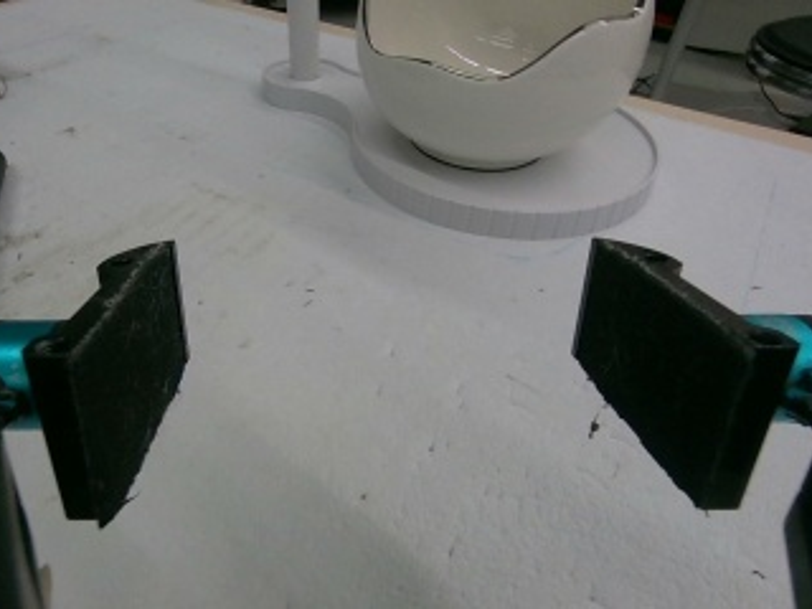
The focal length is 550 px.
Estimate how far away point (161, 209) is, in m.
0.279
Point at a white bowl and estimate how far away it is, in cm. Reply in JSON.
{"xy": [463, 105], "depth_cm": 23.6}
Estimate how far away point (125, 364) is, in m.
0.086
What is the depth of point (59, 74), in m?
0.415
